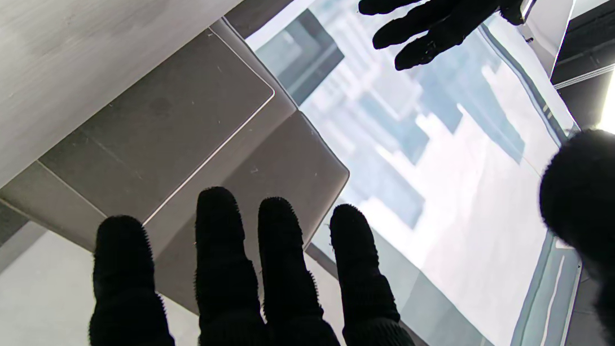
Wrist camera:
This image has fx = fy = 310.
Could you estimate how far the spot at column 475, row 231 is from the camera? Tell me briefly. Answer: I'd say 79.7 cm.
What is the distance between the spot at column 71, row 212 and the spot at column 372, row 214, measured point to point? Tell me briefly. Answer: Roughly 50.9 cm in a straight line.
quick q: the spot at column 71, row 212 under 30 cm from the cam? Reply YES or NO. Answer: NO
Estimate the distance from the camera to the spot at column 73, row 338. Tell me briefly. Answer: That's 39.2 cm.
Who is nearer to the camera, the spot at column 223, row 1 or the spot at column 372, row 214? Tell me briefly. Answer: Looks like the spot at column 223, row 1.
